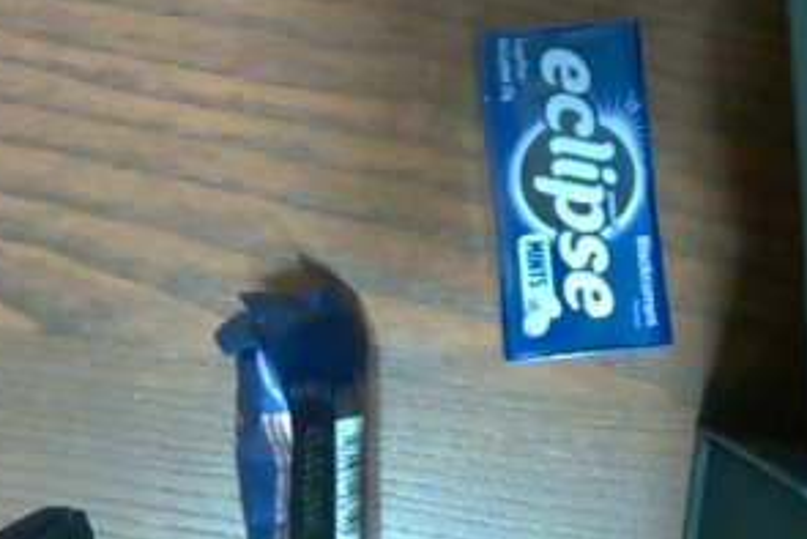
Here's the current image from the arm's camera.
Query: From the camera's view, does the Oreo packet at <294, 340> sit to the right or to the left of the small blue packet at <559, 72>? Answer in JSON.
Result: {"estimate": "left"}
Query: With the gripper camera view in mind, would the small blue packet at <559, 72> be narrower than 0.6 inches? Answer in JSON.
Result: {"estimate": false}
